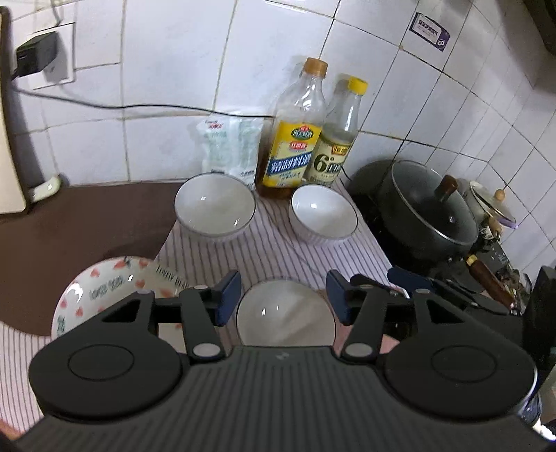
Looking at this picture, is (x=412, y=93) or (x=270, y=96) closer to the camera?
(x=270, y=96)

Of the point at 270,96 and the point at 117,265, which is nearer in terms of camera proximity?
the point at 117,265

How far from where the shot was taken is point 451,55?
385 millimetres

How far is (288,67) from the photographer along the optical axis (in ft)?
1.18

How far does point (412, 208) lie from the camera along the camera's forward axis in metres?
0.43

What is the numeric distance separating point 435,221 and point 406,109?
0.26m

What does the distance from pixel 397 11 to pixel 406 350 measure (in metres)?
0.48

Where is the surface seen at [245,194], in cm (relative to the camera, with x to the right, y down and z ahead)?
(-5.4, -3.5, 40.3)

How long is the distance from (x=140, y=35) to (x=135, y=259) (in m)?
0.30

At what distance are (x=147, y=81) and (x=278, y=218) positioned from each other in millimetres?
318

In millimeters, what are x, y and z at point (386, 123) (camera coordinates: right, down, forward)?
(237, -205, 514)

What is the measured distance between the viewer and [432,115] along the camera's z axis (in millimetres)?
526

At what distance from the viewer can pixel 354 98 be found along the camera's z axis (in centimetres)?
39.0

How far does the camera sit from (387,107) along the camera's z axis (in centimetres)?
47.8

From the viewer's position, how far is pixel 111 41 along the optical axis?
0.23 meters

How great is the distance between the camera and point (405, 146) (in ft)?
1.94

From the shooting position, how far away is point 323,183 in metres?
0.50

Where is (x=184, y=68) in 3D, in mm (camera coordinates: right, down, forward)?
(-137, -212, 311)

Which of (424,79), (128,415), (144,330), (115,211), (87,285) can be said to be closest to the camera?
(128,415)

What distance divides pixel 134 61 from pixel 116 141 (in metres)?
0.15

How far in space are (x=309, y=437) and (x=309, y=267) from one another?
1.265 ft

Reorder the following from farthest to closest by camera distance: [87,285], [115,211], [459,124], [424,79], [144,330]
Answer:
[459,124]
[424,79]
[115,211]
[87,285]
[144,330]

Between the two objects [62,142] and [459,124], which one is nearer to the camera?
[62,142]
